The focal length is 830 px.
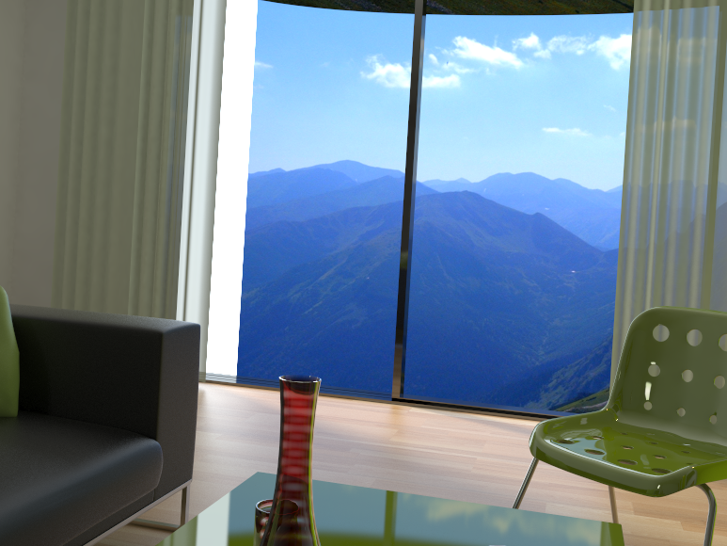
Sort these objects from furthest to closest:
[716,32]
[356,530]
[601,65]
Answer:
1. [601,65]
2. [716,32]
3. [356,530]

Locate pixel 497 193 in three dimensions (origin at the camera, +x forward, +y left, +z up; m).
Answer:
(10.44, -1.67, 1.00)

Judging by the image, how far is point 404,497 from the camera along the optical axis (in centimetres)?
184

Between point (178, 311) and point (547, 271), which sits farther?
point (547, 271)

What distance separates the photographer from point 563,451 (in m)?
2.07

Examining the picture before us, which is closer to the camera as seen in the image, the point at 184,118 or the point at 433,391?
the point at 184,118

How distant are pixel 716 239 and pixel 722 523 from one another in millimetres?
1528

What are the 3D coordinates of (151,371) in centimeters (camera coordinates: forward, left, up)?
(225, 57, -26)

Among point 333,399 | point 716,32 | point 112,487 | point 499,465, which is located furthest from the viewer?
point 333,399

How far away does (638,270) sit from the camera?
13.2ft

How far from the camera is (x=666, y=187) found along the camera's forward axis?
4.01 metres

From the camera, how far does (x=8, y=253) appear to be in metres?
5.01

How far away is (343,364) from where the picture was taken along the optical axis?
10.7 meters

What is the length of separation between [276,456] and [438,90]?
787 centimetres

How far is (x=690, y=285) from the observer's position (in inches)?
157

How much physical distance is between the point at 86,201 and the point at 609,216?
701 centimetres

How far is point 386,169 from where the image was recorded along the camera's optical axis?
10603 millimetres

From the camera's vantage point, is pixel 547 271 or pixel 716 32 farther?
pixel 547 271

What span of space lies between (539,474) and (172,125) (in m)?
2.73

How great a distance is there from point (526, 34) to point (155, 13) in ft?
21.9

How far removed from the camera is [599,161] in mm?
10104

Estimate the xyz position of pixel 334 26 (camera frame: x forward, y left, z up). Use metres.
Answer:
(10.48, 0.37, 3.13)

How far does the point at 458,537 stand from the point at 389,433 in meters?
2.23
